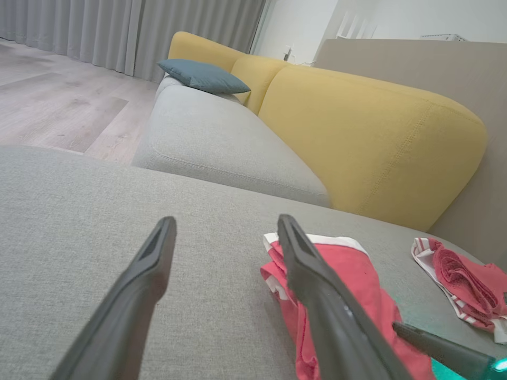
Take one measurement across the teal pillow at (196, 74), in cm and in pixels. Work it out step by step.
Physical span: about 65.0 cm
Edge pixels: (158, 63), (249, 90)
Apparent span = sqrt((249 - 158)^2 + (90 - 63)^2) = 95 px
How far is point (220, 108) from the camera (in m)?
1.17
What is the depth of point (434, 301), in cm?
34.2
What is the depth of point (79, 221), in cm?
27.3
